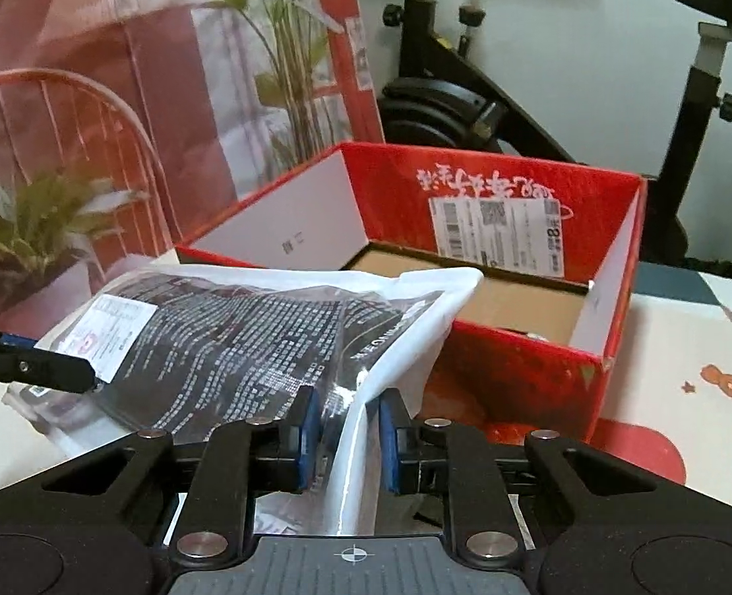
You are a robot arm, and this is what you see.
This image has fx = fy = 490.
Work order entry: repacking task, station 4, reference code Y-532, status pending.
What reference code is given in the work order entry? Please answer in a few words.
Y-532
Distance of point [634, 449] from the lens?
around 295 mm
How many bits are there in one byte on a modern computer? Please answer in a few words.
Eight bits
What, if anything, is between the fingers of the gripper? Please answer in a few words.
The edge of a plastic package
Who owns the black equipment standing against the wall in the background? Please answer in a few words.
The photo cannot show that.
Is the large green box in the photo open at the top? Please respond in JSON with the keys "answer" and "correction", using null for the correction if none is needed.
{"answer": "Yes, the box is open at the top.", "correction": "The box is red, not green."}
